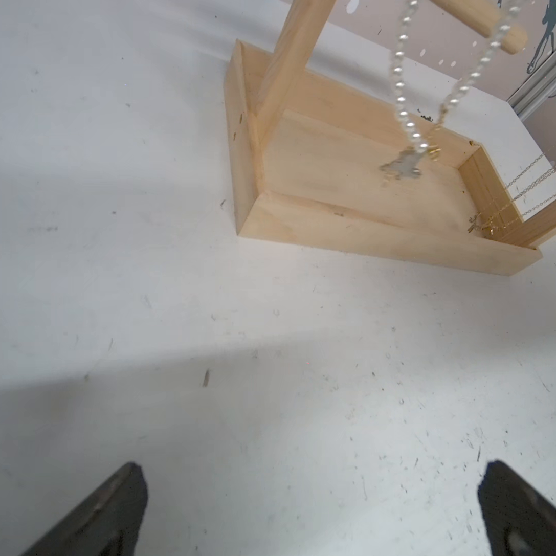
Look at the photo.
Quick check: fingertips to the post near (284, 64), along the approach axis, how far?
approx. 0.176 metres
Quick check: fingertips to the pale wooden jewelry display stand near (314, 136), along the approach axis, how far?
approx. 0.278 metres
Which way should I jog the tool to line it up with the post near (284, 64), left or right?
left
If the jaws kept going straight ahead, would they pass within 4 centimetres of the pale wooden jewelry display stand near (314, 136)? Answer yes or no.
no
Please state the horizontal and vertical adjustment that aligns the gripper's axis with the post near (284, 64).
0.016 metres left; 0.104 metres up
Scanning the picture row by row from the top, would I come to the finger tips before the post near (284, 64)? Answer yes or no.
no
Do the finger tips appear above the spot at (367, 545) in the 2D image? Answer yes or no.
yes
